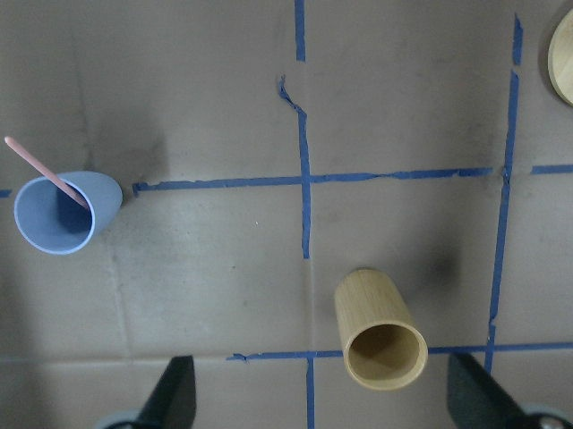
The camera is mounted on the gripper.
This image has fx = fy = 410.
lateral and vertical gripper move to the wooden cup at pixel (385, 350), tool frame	9.6 centimeters right, then 12.4 centimeters down
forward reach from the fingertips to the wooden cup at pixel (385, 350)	29.6 centimeters
